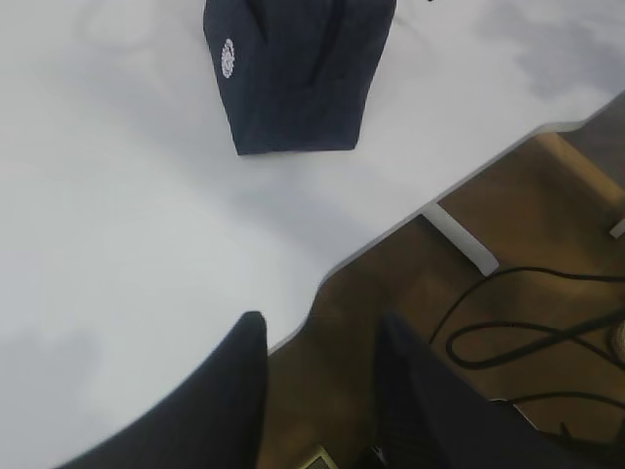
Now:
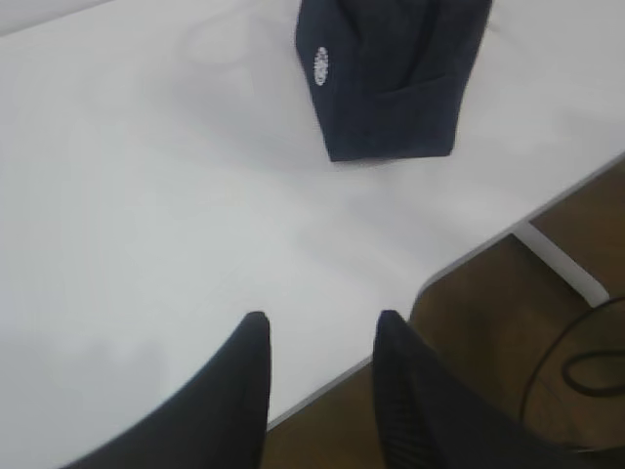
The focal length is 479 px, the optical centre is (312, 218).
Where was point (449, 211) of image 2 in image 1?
[353, 204]
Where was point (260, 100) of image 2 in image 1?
[165, 85]
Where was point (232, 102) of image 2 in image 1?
[135, 86]
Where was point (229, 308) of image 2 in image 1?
[134, 307]
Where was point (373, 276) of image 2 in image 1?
[280, 269]
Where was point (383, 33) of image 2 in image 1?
[286, 34]
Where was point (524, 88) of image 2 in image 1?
[424, 83]
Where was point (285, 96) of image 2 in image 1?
[192, 82]
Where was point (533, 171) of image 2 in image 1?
[429, 165]
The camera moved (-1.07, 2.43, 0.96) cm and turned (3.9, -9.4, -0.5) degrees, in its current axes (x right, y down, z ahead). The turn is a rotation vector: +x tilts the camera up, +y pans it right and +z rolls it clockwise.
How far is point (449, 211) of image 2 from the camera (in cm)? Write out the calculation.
Match in image 1: (353, 204)
Lens distortion: small
Corrected for the turn = (353, 204) rotated by (-3.9, 9.4, 0.5) degrees = (434, 237)
Disparity in y = 237 − 211 = 26 px
Pixels from centre = 237 − 218 = 19 px
Depth = (focal length × move down − pixels from centre × move ahead) / disparity = (479 × 2.43 − 19 × 0.96) / 26 = (1163.97 − 18.24) / 26 = 1145.73 / 26 = 44.1 cm
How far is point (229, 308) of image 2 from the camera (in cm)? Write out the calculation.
Match in image 1: (134, 307)
Lens distortion: small
Corrected for the turn = (134, 307) rotated by (-3.9, 9.4, 0.5) degrees = (216, 335)
Disparity in y = 335 − 308 = 27 px
Pixels from centre = 335 − 218 = 117 px
Depth = (focal length × move down − pixels from centre × move ahead) / disparity = (479 × 2.43 − 117 × 0.96) / 27 = (1163.97 − 112.32) / 27 = 1051.65 / 27 = 39.0 cm
